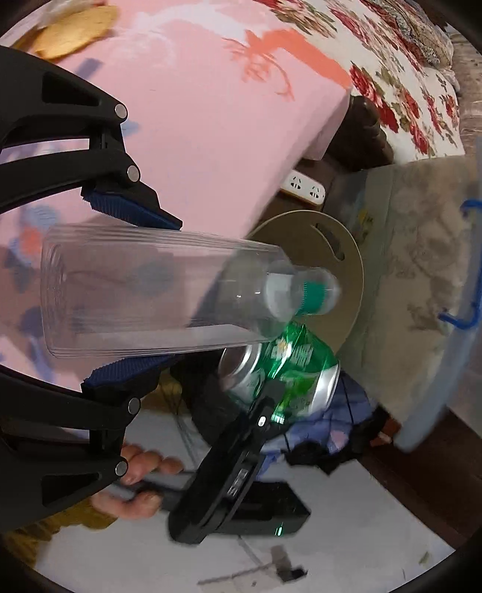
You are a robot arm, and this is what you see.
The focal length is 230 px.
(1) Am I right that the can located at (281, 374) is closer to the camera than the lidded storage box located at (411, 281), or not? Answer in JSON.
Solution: {"value": true}
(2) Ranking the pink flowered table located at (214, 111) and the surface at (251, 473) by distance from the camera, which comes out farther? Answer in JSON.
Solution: {"value": "pink flowered table located at (214, 111)"}
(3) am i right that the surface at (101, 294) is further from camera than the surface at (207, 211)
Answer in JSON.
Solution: {"value": false}
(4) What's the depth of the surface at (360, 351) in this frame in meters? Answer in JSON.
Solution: {"value_m": 0.297}
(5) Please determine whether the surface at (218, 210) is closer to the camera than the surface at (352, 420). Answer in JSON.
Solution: {"value": true}
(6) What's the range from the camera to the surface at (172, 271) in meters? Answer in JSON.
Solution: {"value_m": 0.097}
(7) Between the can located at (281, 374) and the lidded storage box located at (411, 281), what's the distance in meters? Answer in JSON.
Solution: {"value_m": 0.224}
